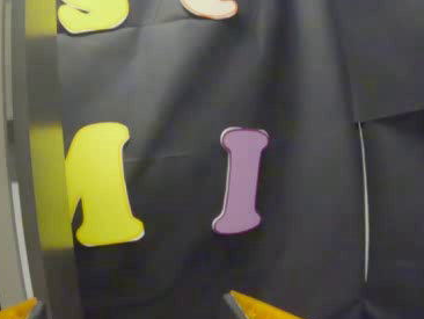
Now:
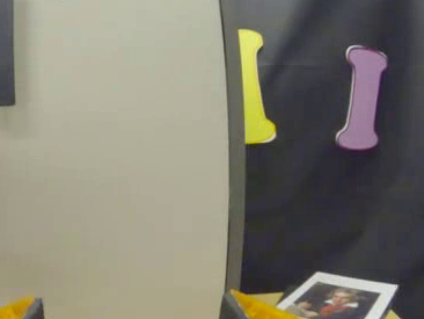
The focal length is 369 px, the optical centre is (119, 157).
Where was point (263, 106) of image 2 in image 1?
[129, 203]
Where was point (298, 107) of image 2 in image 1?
[168, 199]
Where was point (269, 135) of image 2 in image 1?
[137, 233]
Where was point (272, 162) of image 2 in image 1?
[143, 255]
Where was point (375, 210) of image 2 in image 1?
[262, 289]
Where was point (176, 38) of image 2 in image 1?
out of view
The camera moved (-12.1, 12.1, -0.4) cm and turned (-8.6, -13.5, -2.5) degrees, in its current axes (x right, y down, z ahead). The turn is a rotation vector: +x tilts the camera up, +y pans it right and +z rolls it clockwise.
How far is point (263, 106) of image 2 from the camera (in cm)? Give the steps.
In image 1: (129, 203)
Lens distortion: too large to triangulate
Depth ≈ 80.2 cm
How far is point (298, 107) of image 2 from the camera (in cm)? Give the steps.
In image 1: (168, 199)
Lens distortion: too large to triangulate
Depth ≈ 78.8 cm
